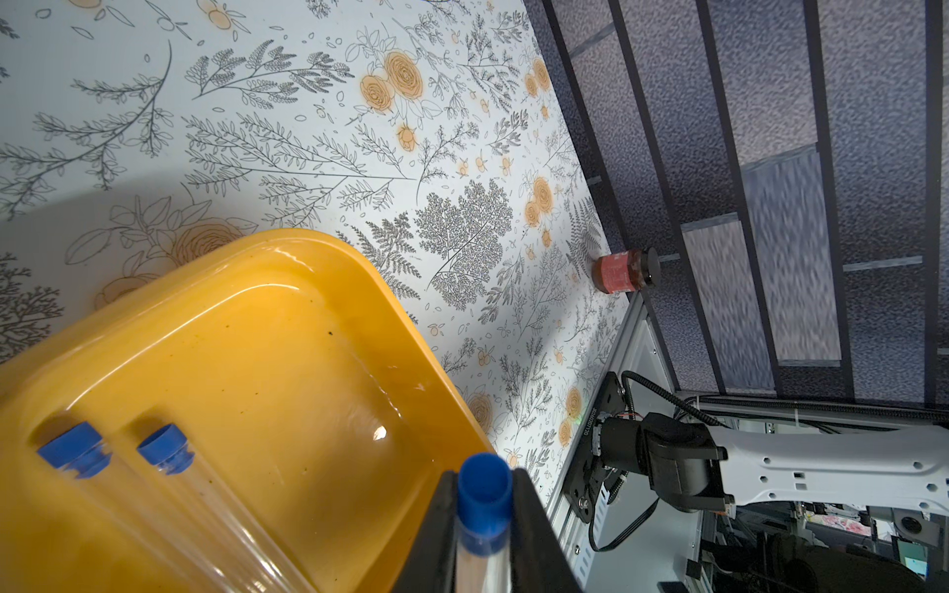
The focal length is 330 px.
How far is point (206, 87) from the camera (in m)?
0.195
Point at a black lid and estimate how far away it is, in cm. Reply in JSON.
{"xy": [647, 256], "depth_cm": 46.6}
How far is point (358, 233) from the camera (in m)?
0.254
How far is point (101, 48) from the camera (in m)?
0.166
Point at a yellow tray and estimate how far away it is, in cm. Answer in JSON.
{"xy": [268, 349], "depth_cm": 20.2}
